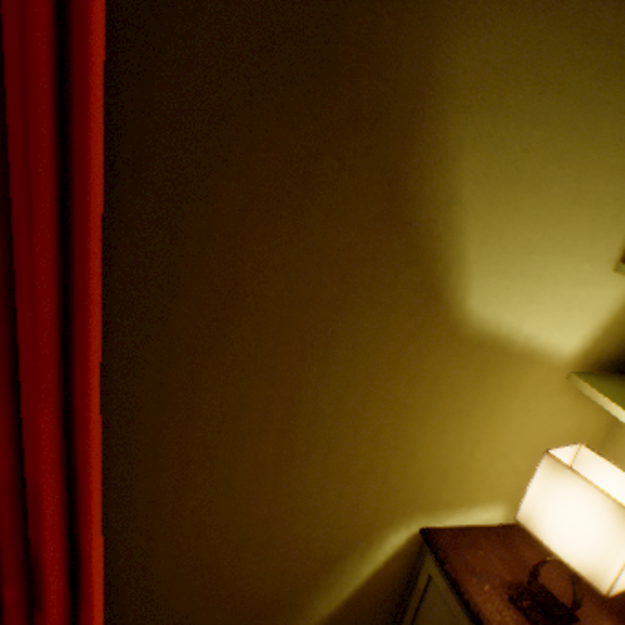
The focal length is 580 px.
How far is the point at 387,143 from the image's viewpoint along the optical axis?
123cm

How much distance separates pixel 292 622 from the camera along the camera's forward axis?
5.51ft

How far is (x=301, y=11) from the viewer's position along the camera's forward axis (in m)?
1.11

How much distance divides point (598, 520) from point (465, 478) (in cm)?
45

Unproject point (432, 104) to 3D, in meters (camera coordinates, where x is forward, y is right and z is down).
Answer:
(1.23, 0.23, -0.39)

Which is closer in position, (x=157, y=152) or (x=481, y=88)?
(x=157, y=152)

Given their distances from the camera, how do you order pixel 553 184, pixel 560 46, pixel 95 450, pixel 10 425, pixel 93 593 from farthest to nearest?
pixel 553 184 → pixel 560 46 → pixel 93 593 → pixel 95 450 → pixel 10 425

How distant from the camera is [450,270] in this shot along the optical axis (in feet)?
4.51

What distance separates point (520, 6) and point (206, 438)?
1084mm

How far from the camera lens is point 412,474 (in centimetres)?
158

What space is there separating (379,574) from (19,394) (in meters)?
1.20

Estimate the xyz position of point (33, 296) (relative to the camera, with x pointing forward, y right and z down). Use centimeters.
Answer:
(95, -45, -2)

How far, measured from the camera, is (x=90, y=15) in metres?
0.87

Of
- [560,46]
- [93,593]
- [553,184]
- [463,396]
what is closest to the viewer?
[93,593]

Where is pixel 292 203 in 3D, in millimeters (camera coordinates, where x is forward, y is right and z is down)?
(1223, -41, -207)

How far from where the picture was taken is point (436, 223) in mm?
1323

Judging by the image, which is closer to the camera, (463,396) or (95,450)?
(95,450)

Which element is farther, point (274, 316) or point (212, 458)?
point (212, 458)

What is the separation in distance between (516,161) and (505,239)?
0.55 feet

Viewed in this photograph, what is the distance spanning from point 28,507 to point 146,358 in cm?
38

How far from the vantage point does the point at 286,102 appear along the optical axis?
45.5 inches

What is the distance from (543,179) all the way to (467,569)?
101 cm

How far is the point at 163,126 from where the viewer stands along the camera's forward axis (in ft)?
3.65
